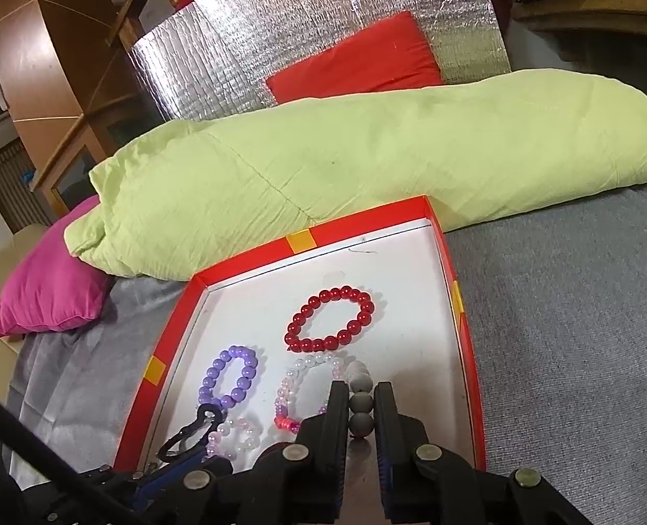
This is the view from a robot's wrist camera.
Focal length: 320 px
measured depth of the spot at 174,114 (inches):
34.3
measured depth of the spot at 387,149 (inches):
10.5
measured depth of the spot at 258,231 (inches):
12.8
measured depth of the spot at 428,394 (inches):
6.1
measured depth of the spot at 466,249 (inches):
9.6
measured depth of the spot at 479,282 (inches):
8.3
